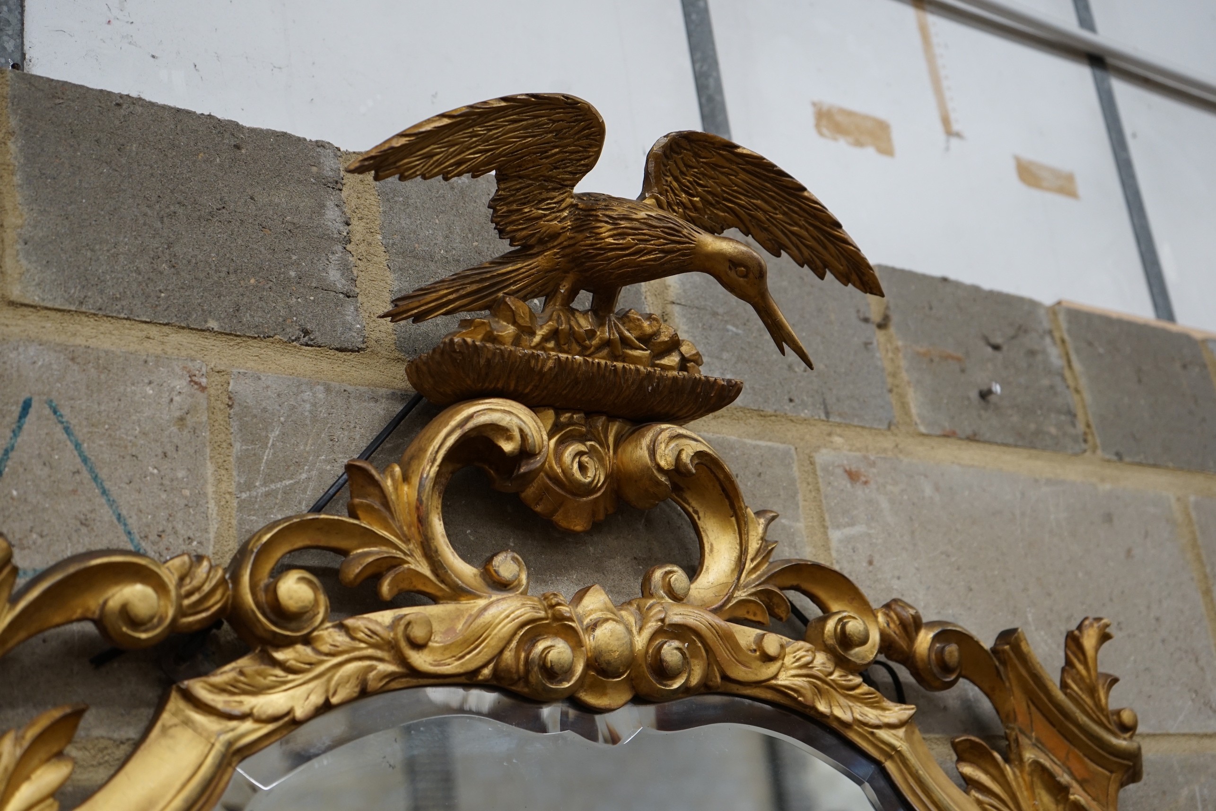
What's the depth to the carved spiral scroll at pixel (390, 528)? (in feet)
About 4.8ft.
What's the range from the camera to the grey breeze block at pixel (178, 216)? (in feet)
About 5.0ft.
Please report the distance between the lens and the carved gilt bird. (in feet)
About 5.1ft.
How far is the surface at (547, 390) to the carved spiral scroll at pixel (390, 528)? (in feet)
About 0.6ft.
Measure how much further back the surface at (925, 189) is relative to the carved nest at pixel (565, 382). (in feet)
About 1.7ft.
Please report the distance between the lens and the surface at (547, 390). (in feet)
About 5.0ft.
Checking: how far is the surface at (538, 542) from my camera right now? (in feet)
About 5.2ft.
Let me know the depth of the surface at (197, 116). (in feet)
About 5.1ft.
